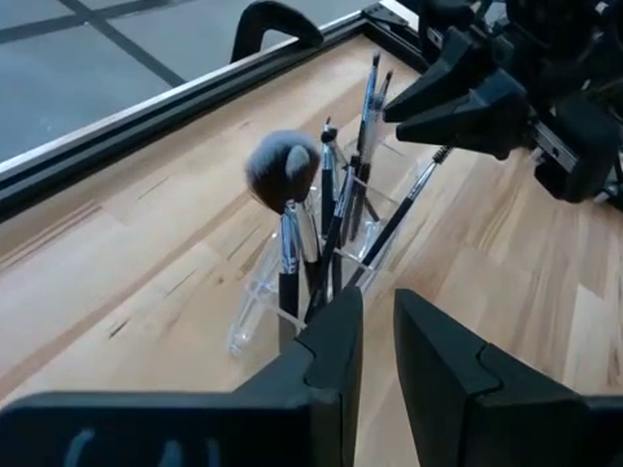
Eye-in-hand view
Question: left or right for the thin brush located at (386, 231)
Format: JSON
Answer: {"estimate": "right"}

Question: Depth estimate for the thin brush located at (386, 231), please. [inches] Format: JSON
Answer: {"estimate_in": 11.4}

